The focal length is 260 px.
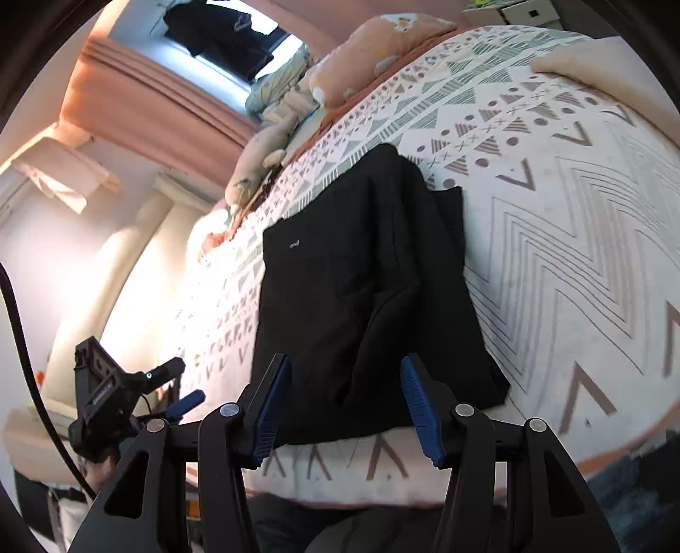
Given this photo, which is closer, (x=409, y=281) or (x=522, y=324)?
(x=522, y=324)

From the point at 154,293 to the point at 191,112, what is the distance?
1170 millimetres

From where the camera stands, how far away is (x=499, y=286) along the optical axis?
167 mm

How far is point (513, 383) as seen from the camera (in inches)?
5.19

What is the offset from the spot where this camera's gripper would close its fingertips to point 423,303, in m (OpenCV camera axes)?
(0.057, -0.029, 0.053)

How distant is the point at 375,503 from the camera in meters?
0.159

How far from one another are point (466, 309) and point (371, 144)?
43.9cm

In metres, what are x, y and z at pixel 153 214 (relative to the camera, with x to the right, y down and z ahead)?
(-1.295, -0.535, 1.381)

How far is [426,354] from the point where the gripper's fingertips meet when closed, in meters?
0.065

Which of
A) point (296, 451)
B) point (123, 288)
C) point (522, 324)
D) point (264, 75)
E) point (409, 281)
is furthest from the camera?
point (264, 75)

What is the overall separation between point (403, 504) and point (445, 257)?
19.5 centimetres

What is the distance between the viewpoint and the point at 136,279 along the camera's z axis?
1114 millimetres

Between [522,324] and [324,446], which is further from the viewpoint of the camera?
[324,446]

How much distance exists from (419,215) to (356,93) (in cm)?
86.8

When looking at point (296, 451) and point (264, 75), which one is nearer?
point (296, 451)

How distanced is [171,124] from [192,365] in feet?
5.288

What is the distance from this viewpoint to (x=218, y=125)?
4.254 ft

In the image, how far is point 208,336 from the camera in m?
0.679

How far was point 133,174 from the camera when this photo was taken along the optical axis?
135.9cm

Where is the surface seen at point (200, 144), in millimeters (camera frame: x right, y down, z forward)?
(-980, -1015, 1391)

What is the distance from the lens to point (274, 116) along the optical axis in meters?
1.385

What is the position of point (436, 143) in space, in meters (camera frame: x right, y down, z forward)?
(0.131, -0.210, 0.308)

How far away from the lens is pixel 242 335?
0.483m

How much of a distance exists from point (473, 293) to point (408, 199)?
0.113 meters

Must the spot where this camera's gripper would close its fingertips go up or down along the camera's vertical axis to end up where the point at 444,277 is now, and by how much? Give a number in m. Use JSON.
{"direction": "up", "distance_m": 0.048}

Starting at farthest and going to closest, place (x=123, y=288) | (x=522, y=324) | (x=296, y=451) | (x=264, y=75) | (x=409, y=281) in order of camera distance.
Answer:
(x=264, y=75)
(x=123, y=288)
(x=296, y=451)
(x=409, y=281)
(x=522, y=324)

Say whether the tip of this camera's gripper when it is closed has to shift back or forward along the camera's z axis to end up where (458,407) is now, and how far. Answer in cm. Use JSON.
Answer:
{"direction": "back", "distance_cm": 5.9}
